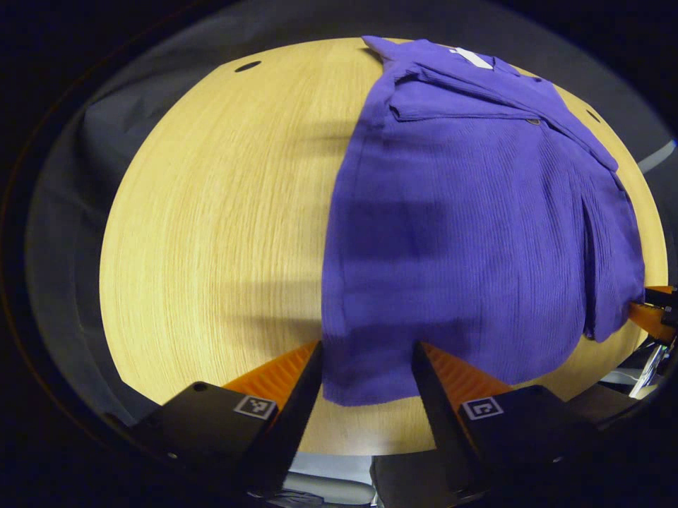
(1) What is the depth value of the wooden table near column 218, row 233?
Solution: approximately 173 mm
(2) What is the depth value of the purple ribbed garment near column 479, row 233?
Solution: approximately 142 mm
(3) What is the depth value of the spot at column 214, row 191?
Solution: approximately 182 mm
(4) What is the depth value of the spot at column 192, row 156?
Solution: approximately 197 mm
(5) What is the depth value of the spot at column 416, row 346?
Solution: approximately 133 mm
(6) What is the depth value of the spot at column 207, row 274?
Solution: approximately 168 mm
